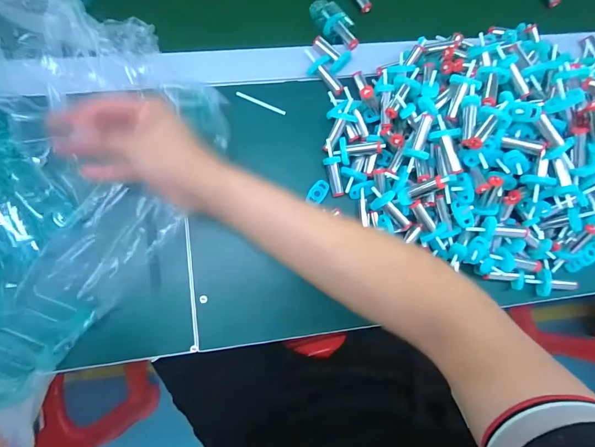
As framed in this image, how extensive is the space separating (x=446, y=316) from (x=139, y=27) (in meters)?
0.43

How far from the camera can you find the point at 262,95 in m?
0.41

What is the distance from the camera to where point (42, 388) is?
58.9 cm

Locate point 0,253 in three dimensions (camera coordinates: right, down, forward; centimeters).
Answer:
(-29.6, 3.0, 36.9)

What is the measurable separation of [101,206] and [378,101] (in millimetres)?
307

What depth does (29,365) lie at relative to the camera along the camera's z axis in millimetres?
361

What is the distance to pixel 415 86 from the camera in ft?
1.22

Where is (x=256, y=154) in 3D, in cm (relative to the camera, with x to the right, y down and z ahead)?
(-4.7, -8.0, 41.0)

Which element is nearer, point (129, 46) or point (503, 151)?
point (503, 151)

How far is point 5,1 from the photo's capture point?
0.36m

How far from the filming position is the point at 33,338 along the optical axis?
354 mm

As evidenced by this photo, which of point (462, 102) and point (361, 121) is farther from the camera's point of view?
point (361, 121)

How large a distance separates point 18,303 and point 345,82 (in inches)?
16.16

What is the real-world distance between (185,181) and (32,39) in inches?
10.02

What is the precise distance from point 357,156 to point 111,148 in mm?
247

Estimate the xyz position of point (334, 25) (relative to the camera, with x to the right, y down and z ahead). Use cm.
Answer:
(4.6, -24.1, 42.5)

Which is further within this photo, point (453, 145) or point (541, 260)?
point (541, 260)

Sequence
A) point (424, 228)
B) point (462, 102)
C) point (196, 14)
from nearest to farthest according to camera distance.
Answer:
point (462, 102) < point (424, 228) < point (196, 14)

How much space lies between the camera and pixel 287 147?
41.5 centimetres

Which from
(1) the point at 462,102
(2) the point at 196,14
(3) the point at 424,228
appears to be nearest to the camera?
(1) the point at 462,102

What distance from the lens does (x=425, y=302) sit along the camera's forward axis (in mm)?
265

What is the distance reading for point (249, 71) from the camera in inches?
16.16

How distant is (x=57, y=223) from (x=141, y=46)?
0.21 metres
